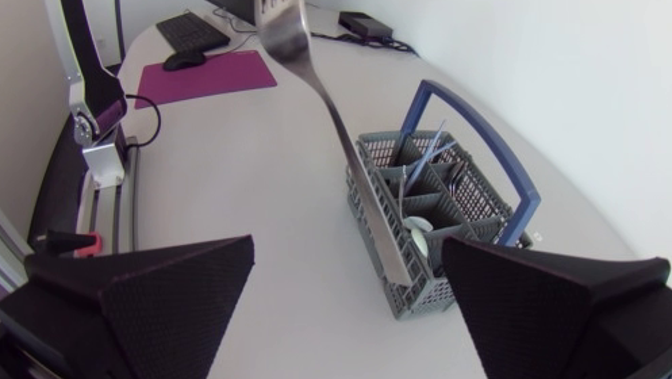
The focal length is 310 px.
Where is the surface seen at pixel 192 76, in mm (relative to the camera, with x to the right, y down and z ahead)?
(-369, -279, 685)

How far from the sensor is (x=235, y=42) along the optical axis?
2.872ft

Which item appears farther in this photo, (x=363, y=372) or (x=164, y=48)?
(x=164, y=48)

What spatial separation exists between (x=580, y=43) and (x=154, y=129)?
3.141 feet

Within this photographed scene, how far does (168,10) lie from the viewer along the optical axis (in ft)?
6.302

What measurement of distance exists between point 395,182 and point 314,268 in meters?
0.151

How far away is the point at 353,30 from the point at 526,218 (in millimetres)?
1063

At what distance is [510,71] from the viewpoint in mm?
700

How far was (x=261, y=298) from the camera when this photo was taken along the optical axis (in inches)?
13.55

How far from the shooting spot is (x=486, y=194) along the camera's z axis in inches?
14.79

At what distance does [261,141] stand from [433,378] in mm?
464

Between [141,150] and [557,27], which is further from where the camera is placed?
[557,27]

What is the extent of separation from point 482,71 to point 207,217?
0.820 meters

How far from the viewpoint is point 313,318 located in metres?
0.336

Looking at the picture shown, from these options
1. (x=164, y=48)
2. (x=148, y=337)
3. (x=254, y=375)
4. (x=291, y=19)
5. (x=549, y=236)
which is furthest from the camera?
(x=164, y=48)

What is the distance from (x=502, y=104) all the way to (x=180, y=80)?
0.872m

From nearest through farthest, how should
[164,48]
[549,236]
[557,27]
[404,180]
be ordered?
[404,180] → [549,236] → [557,27] → [164,48]

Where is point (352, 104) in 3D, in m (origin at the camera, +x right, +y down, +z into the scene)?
(0.036, -0.192, 0.680)

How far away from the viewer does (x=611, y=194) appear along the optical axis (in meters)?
0.508

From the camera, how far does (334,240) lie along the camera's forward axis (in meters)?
0.419

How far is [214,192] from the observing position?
1.460 ft

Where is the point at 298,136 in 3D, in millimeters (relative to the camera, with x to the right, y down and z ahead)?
(-72, -100, 570)

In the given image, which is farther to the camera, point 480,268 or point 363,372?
point 363,372
